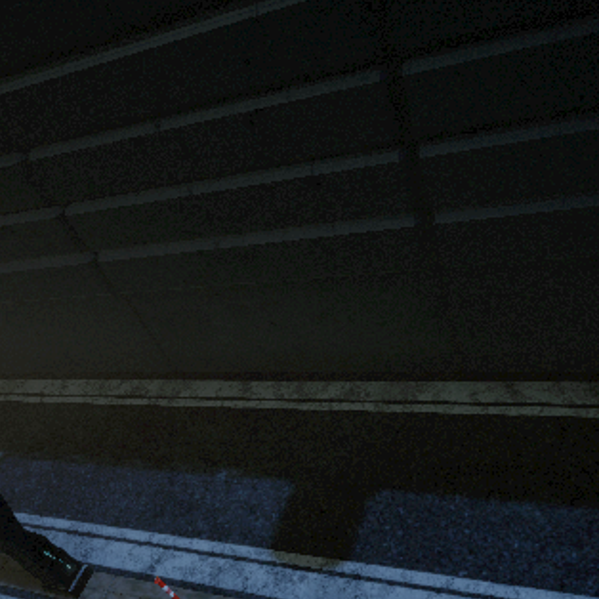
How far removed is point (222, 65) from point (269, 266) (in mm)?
2892

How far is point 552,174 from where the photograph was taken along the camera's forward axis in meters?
7.40

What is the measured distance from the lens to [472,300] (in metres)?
9.15

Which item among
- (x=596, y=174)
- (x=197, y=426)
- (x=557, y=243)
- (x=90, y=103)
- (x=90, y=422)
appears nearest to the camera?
(x=596, y=174)

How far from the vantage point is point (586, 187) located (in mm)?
7349

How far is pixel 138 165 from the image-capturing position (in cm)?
941

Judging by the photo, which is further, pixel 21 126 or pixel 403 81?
pixel 21 126

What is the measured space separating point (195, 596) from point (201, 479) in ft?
7.40

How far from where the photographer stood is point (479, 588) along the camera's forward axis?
7.10 metres

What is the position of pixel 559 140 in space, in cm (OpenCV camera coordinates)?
(288, -169, 714)

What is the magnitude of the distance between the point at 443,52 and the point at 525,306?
3625mm

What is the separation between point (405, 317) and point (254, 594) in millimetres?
4825

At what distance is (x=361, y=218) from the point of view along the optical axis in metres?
8.75

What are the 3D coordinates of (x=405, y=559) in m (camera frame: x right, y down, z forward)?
(1.44, 3.53, 7.76)

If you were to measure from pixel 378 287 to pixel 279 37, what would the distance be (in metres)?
3.67

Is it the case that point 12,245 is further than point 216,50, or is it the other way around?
point 12,245

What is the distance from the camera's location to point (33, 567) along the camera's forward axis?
8732mm

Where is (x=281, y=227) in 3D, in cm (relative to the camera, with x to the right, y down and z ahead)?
(-26, -97, 932)

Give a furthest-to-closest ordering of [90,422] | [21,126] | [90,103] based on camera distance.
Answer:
1. [90,422]
2. [21,126]
3. [90,103]

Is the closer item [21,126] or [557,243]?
[557,243]

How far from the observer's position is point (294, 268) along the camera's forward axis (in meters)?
9.65

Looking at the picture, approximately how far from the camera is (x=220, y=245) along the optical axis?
9917mm

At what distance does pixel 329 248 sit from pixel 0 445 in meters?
8.93
